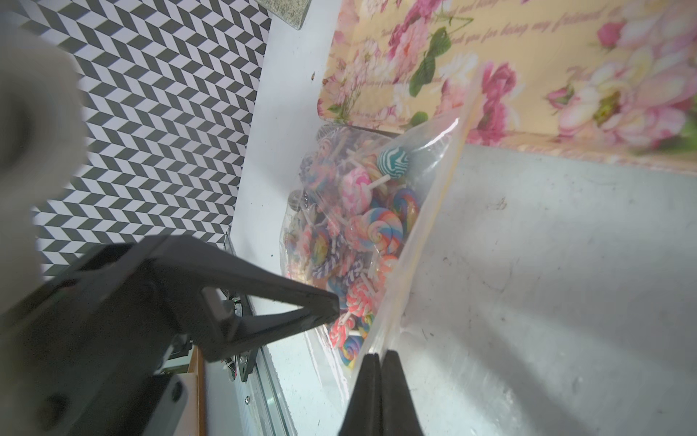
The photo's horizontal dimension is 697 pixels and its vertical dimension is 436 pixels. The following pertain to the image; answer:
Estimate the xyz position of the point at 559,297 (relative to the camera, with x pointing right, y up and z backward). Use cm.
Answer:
(7.4, -2.5, -9.0)

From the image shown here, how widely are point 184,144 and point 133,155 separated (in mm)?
93

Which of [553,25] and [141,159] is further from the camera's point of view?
[141,159]

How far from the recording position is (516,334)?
100mm

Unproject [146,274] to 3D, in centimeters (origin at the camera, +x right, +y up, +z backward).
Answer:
(-8.8, -1.8, -9.9)

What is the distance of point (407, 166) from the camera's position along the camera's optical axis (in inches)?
5.69

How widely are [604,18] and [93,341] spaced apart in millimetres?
203

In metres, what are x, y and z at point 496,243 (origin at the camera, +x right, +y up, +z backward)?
(0.060, -0.007, -0.110)

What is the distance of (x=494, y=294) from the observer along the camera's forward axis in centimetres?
10.8

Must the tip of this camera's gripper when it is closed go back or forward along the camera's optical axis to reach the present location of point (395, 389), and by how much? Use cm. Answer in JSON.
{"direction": "back", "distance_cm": 2.2}

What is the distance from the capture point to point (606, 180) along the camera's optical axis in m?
0.084

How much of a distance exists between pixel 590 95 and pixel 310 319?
0.475 feet

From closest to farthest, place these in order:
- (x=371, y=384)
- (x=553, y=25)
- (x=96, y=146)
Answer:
(x=371, y=384) → (x=553, y=25) → (x=96, y=146)

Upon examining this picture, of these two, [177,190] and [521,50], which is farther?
[177,190]

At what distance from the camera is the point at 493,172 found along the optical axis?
114 millimetres

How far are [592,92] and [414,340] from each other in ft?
0.420

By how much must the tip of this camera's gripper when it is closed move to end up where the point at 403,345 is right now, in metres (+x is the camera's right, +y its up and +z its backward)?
(0.019, -0.014, -0.048)

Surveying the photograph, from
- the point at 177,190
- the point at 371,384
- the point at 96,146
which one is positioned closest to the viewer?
the point at 371,384

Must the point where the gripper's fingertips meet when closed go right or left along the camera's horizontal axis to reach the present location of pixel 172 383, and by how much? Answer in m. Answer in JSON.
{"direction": "left", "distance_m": 0.092}

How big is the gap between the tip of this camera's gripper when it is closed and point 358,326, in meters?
0.065

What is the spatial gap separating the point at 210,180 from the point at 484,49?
2.118ft

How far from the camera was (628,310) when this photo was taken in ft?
0.252

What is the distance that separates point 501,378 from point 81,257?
0.176 meters

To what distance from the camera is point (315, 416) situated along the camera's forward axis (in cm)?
19.8

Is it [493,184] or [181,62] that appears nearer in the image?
[493,184]

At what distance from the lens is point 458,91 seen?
0.131 meters

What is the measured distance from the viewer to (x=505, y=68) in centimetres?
11.3
